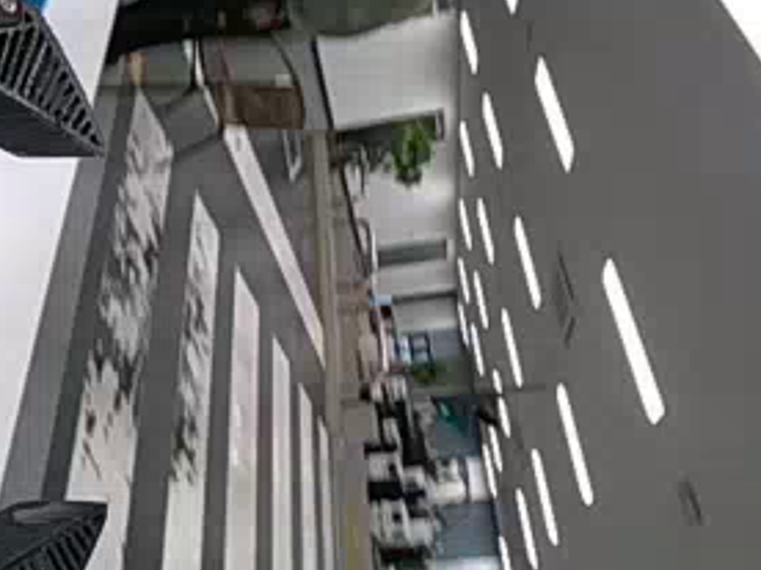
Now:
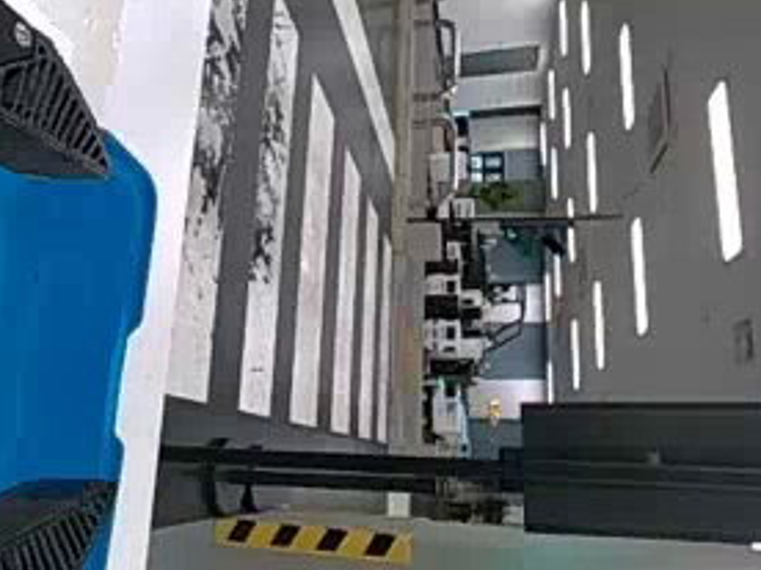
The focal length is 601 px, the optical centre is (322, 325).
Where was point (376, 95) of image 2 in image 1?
[300, 286]
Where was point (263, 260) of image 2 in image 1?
[185, 455]
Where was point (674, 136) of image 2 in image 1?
[578, 310]
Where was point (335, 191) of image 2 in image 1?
[263, 378]
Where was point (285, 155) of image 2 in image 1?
[208, 346]
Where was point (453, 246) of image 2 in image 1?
[389, 424]
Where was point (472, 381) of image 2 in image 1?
[426, 566]
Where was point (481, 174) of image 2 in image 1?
[408, 354]
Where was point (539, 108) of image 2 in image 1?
[454, 292]
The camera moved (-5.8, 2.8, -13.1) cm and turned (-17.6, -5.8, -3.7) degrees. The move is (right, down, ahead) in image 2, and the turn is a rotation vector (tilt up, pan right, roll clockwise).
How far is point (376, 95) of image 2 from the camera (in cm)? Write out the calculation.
Same point in image 1: (300, 286)
Lens distortion: small
Without the rotation = (300, 286) rotated by (17.6, 5.8, 3.7) degrees = (371, 91)
Disparity in x = 371 - 376 = -5 px, too small to triangulate
Depth ≈ 580.9 cm
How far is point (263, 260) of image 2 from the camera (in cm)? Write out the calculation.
Same point in image 1: (185, 455)
Lens distortion: small
Without the rotation = (185, 455) rotated by (17.6, 5.8, 3.7) degrees = (248, 261)
Disparity in x = 248 - 263 = -15 px
Pixels from centre = 248 - 322 = -74 px
Depth = (focal length * move right - pixels from centre * move ahead) / disparity = (601 * (-5.8) - (-74) * (-13.1)) / (-15) = (-3485.8 - 969.4) / (-15) = -4455.2 / (-15) = 297.0 cm
